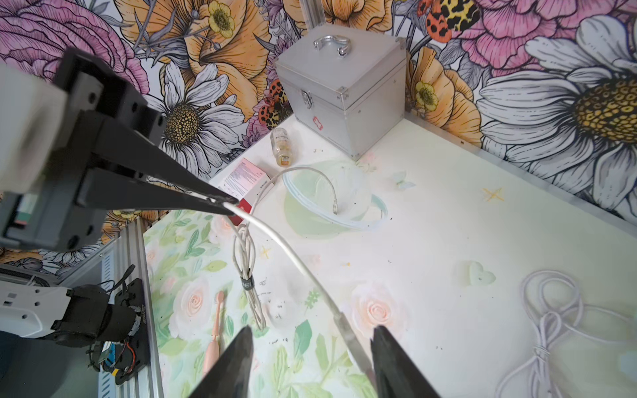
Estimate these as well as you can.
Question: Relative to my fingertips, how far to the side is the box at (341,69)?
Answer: Probably 5.0cm to the right.

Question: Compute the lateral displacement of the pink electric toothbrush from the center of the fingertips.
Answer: Roughly 17.5cm to the left for the pink electric toothbrush.

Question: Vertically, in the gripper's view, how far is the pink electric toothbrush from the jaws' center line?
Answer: I'd say 29.0cm down.

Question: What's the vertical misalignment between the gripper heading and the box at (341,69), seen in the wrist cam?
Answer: Offset is 11.7cm up.

